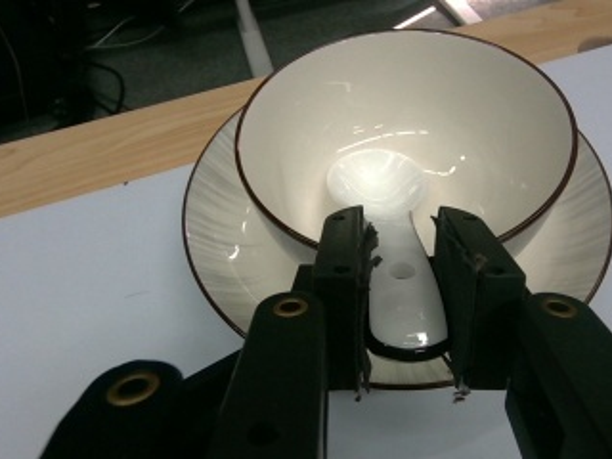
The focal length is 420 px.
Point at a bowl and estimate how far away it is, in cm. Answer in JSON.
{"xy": [425, 96], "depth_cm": 18.1}
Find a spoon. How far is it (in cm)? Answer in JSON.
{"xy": [362, 176], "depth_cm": 17.5}
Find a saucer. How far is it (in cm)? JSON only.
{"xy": [243, 255], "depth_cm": 18.0}
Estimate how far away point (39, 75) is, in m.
1.100
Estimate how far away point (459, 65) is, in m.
0.172
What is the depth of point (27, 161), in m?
0.275
